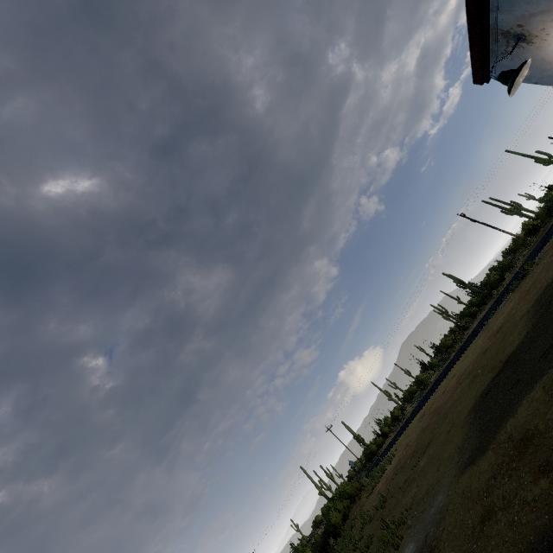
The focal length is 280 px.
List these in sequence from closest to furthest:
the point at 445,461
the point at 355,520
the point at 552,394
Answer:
the point at 552,394, the point at 445,461, the point at 355,520

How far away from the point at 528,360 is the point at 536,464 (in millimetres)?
5487

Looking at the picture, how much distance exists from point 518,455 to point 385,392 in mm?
81921

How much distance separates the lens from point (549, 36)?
378cm

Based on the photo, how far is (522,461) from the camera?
6016 mm

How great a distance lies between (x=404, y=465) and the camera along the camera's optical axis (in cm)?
1833

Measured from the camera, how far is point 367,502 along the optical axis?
71.7 ft

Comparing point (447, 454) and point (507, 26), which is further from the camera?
point (447, 454)

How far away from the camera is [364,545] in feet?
48.3

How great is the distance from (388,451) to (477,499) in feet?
91.0

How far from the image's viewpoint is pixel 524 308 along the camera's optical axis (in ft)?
49.7

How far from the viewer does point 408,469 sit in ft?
54.5

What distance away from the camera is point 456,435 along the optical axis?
39.5 ft

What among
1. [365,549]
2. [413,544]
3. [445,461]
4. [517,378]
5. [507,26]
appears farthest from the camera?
[365,549]

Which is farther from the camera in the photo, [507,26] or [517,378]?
[517,378]

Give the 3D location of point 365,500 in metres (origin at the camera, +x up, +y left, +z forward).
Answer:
(-18.84, -7.44, 23.23)

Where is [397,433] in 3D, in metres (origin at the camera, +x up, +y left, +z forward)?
(-19.28, -14.93, 34.00)

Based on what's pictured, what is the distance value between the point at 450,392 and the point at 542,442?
15602 mm

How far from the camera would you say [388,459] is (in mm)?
23625

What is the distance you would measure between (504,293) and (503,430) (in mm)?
23642

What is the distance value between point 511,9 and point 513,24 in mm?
293

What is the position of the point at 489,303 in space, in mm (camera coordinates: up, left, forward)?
(-3181, -24891, 32312)

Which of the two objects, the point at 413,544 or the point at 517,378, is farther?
the point at 517,378
